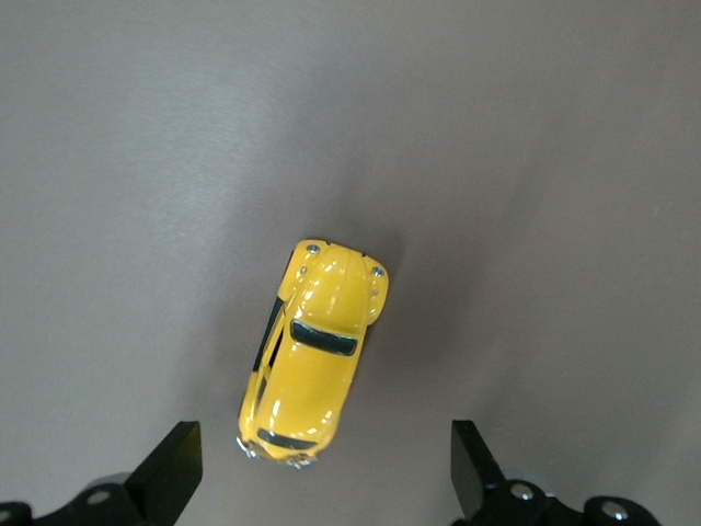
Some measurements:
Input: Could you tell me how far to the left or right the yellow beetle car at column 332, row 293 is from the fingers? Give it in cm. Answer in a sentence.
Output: To line the gripper up with the yellow beetle car, it needs to move 0.1cm right.
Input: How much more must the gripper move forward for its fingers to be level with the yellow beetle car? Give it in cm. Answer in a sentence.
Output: The axial distance from the jaws to the yellow beetle car is 2.2cm.
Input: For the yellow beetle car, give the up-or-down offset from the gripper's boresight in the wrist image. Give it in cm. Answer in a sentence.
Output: Looking through the wrist camera, the vertical separation between the gripper's forward line and the yellow beetle car is 5.0cm up.
